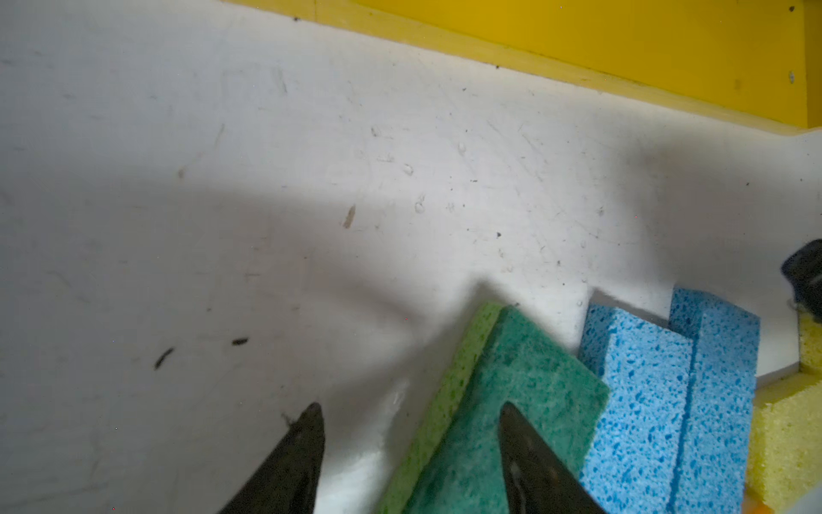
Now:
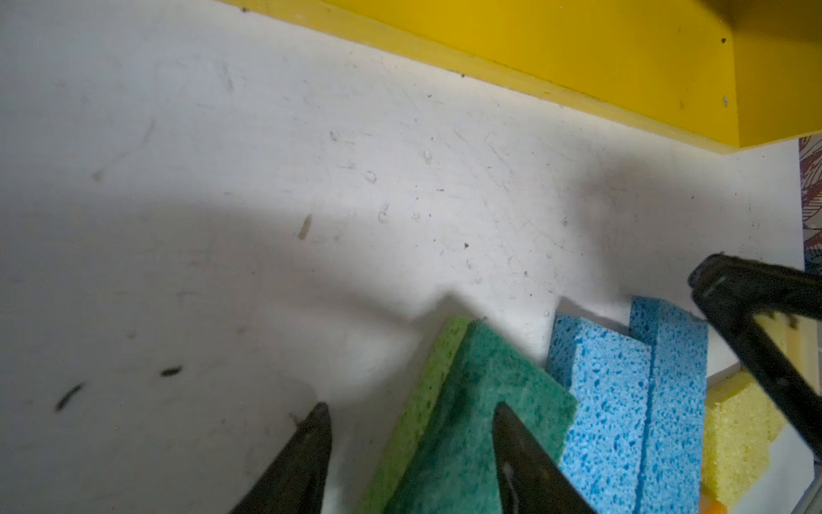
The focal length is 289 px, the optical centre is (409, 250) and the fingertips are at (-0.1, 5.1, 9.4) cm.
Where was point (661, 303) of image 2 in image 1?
[705, 296]
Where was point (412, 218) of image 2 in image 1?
[447, 208]
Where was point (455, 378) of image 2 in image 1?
[487, 359]
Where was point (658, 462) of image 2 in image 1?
[697, 458]
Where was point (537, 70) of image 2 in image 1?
[574, 57]
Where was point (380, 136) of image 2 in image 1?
[417, 130]
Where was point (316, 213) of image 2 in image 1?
[359, 203]
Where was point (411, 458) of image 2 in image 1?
[445, 430]
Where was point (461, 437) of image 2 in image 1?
[493, 414]
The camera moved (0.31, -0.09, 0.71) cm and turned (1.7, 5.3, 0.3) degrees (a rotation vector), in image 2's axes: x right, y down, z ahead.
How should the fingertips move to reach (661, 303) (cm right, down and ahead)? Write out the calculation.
Match in image 1: (705, 296)
Lens distortion: small
With the camera's turn undone = (705, 296) rotated by (-1.7, -5.3, -0.3) degrees = (656, 299)
Parallax in x = 656 - 661 = -5 px, too small to triangulate
Depth by eye ≈ 18.3 cm
Right of the camera ≈ 16.0 cm
Down from the camera ≈ 3.2 cm
Offset = (right, down, depth) - fingertips = (16.0, 3.2, 18.3) - (-0.1, 5.1, 9.4) = (16.1, -1.9, 8.9) cm
If I closed now, would that point be between the fingertips? no
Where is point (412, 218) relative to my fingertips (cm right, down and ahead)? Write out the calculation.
Match in image 1: (447, 208)
Lens distortion: small
With the camera's turn undone = (447, 208) rotated by (-1.7, -5.3, -0.3) degrees = (420, 217)
Parallax in x = 420 - 412 = 8 px, too small to triangulate
Depth by eye ≈ 11.5 cm
Right of the camera = (x - centre x) · depth / focal length = (412 - 409) · 11.5 / 289 = 0.1 cm
Down from the camera = (y - centre y) · depth / focal length = (218 - 250) · 11.5 / 289 = -1.3 cm
Offset = (right, down, depth) - fingertips = (0.1, -1.3, 11.5) - (-0.1, 5.1, 9.4) = (0.2, -6.4, 2.1) cm
If I closed now, would that point be between the fingertips? no
